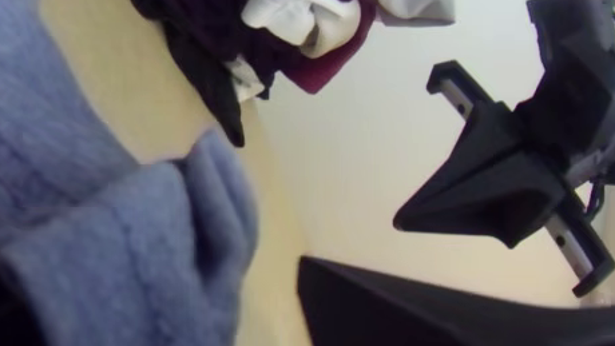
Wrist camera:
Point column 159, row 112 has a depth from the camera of 26 cm.
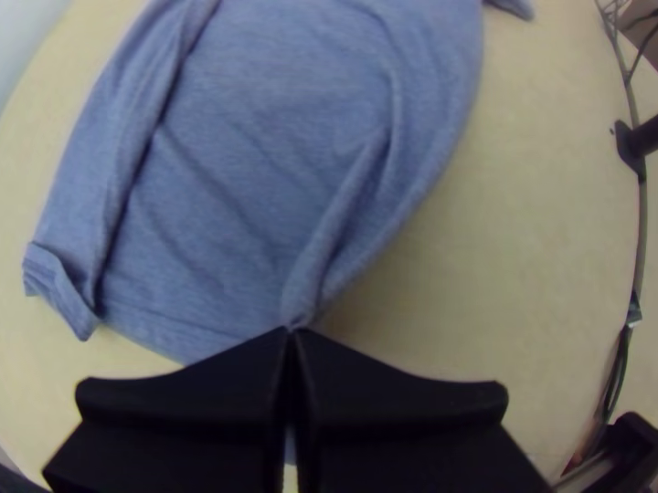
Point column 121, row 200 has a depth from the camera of 20 cm.
